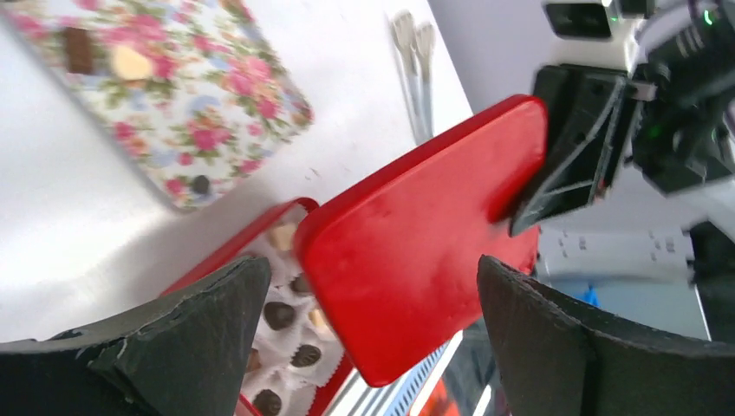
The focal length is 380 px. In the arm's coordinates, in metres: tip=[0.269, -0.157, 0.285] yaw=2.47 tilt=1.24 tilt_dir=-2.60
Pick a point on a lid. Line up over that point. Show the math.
Lid: pixel (393, 240)
Going straight down, the gripper lands at: (156, 277)
Gap right in the image: about 0.056 m
Gap up in the image: about 0.016 m
Image right, in the arm's axes = (cos(yaw), sin(yaw)) = (cos(2.47), sin(2.47)) = (-0.783, 0.622)
Image up, in the arm's axes = (-sin(yaw), cos(yaw)) = (-0.622, -0.783)
Move = gap right * image right + gap up * image up = 0.056 * (-0.783, 0.622) + 0.016 * (-0.622, -0.783) = (-0.054, 0.022) m
New position = tip + move = (0.269, -0.157) + (-0.054, 0.022) = (0.215, -0.135) m
Length of the move = sqrt((-0.054)^2 + 0.022^2) = 0.058 m
Lined up to begin with (within 0.02 m)? 0.058 >= 0.02, so no
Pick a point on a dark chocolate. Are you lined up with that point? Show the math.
Dark chocolate: pixel (279, 312)
Going straight down, the gripper lands at: (156, 277)
Gap right in the image: about 0.119 m
Gap up in the image: about -0.033 m
Image right, in the arm's axes = (cos(yaw), sin(yaw)) = (cos(2.47), sin(2.47)) = (-0.783, 0.622)
Image up, in the arm's axes = (-sin(yaw), cos(yaw)) = (-0.622, -0.783)
Move = gap right * image right + gap up * image up = 0.119 * (-0.783, 0.622) + (-0.033) * (-0.622, -0.783) = (-0.073, 0.100) m
New position = tip + move = (0.269, -0.157) + (-0.073, 0.100) = (0.196, -0.057) m
Length of the move = sqrt((-0.073)^2 + 0.100^2) = 0.124 m
Lined up (within 0.02 m)? 0.124 >= 0.02, so no
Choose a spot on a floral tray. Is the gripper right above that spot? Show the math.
Floral tray: pixel (200, 120)
Going straight down, the gripper lands at: (156, 277)
Gap right in the image: about 0.021 m
Gap up in the image: about 0.158 m
Image right, in the arm's axes = (cos(yaw), sin(yaw)) = (cos(2.47), sin(2.47)) = (-0.783, 0.622)
Image up, in the arm's axes = (-sin(yaw), cos(yaw)) = (-0.622, -0.783)
Move = gap right * image right + gap up * image up = 0.021 * (-0.783, 0.622) + 0.158 * (-0.622, -0.783) = (-0.115, -0.111) m
New position = tip + move = (0.269, -0.157) + (-0.115, -0.111) = (0.154, -0.268) m
Length of the move = sqrt((-0.115)^2 + (-0.111)^2) = 0.160 m
Lined up (within 0.02 m)? 0.160 >= 0.02, so no
